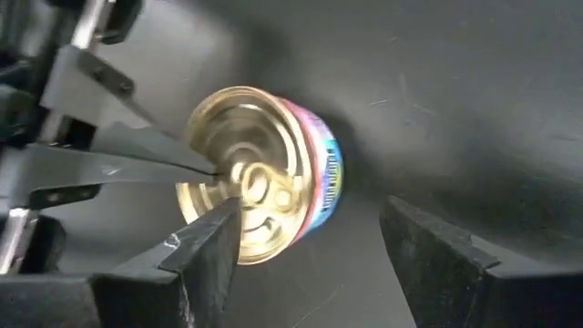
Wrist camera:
Alignment to the can, two components please: lateral and vertical. (in meters) Just the number. Count right and up as positive.
[-0.022, +0.016]
Determine the axial distance between the fingertips and the can. (in meters) Just the number.
0.039
